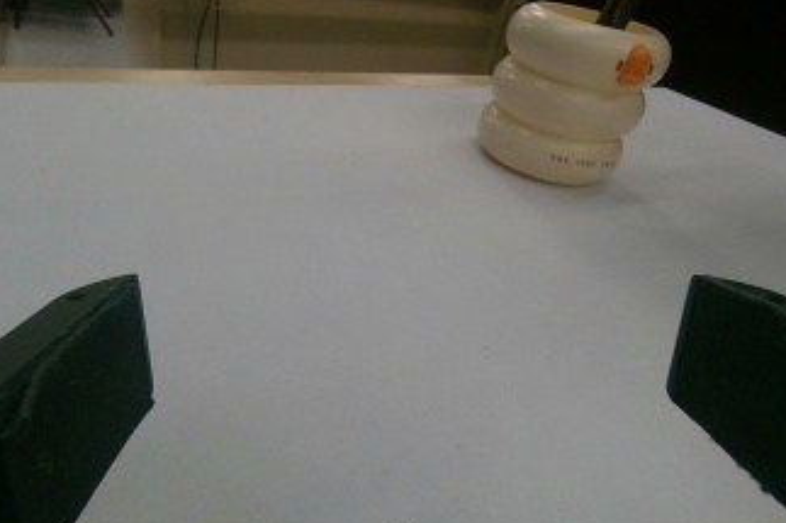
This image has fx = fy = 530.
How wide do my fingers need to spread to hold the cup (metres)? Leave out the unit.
0.100

